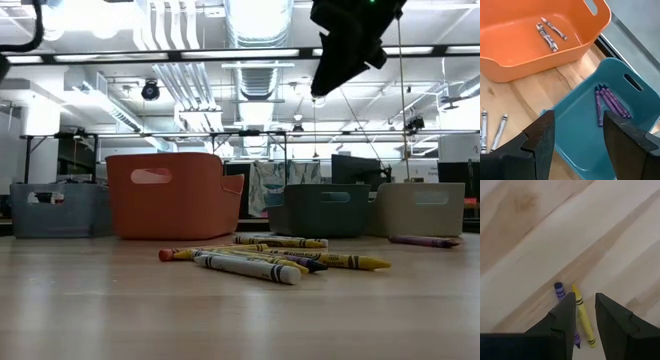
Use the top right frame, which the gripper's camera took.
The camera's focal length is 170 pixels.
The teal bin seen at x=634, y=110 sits 14.0 inches from the camera.
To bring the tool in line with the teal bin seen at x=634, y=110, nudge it right.
